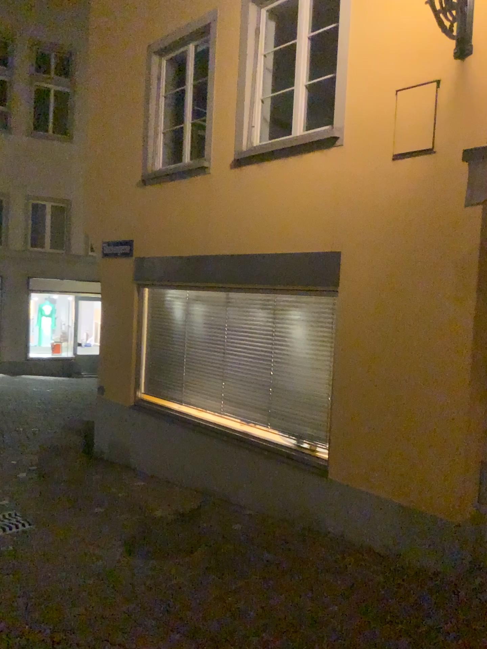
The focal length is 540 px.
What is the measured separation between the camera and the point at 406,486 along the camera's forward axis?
3.90 meters

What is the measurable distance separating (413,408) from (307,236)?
1684 mm

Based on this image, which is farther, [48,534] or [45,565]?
[48,534]

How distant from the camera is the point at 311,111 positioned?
4.66 m

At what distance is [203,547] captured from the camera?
4137mm

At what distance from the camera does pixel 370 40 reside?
4.15 m

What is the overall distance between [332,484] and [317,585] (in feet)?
3.16

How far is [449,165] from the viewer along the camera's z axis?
367 cm

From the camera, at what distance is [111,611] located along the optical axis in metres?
3.27

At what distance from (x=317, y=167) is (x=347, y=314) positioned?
128 cm

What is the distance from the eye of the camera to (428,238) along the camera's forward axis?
12.4 feet

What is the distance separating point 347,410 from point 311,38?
320cm

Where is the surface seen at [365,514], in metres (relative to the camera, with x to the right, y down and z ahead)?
(0.94, 1.51, 4.14)

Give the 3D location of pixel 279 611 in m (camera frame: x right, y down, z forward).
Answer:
(0.22, 1.76, 3.23)

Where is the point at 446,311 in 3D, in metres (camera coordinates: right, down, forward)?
(1.39, -0.04, 3.69)

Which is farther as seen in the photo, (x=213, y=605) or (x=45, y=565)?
(x=45, y=565)

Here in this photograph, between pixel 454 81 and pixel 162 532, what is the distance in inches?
155

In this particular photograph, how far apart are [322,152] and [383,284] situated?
1.28m

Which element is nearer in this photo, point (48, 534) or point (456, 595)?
point (456, 595)

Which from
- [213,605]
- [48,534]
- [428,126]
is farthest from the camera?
[48,534]

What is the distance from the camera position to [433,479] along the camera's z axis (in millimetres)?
3750

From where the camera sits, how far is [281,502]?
479 centimetres

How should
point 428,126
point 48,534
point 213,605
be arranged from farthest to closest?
point 48,534
point 428,126
point 213,605
